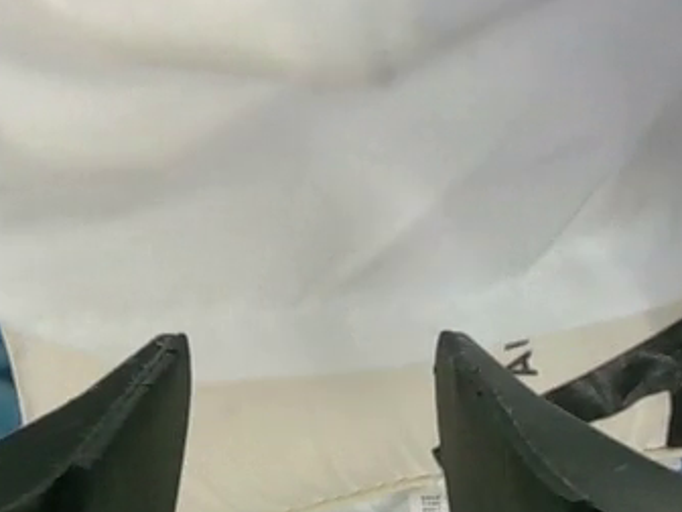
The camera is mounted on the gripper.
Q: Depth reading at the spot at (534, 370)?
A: Maybe 24.3 centimetres.
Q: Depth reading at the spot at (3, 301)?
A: Maybe 28.0 centimetres.
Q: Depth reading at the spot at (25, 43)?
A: Maybe 27.3 centimetres.
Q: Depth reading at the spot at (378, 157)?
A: Maybe 24.6 centimetres.
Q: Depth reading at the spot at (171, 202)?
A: Maybe 26.0 centimetres.
